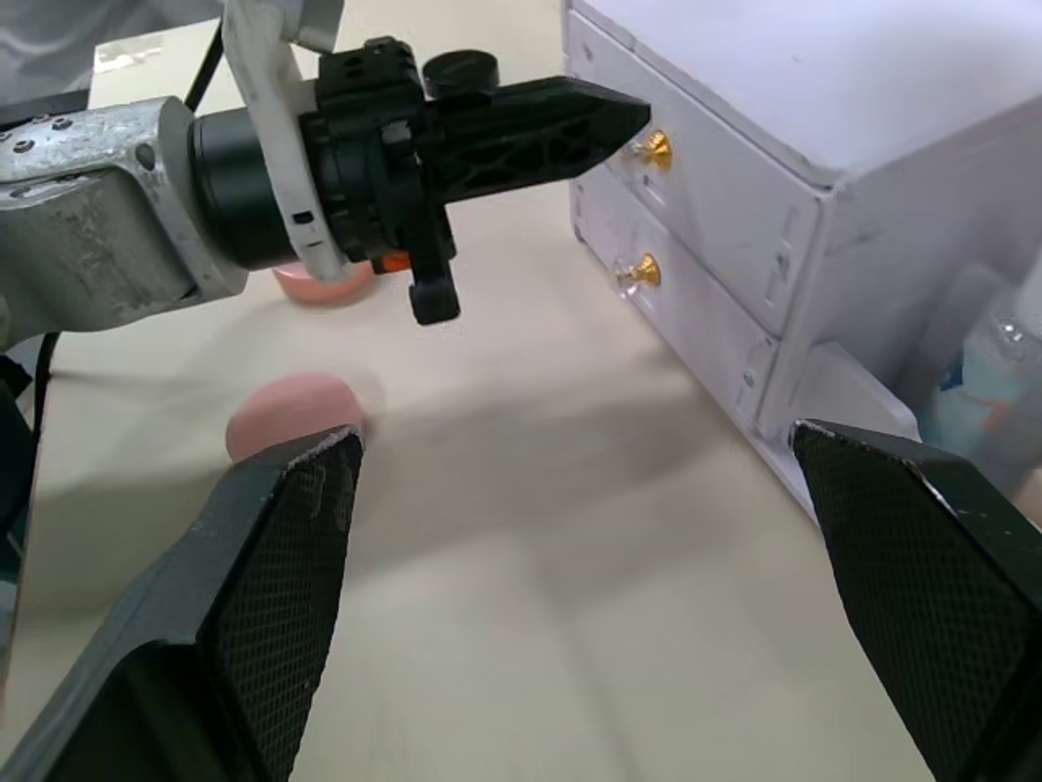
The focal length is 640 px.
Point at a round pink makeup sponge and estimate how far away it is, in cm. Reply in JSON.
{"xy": [298, 406], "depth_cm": 26.2}
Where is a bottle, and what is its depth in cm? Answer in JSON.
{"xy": [982, 416], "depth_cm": 16.8}
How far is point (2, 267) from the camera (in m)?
0.172
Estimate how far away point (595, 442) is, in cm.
25.5
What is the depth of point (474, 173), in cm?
18.4
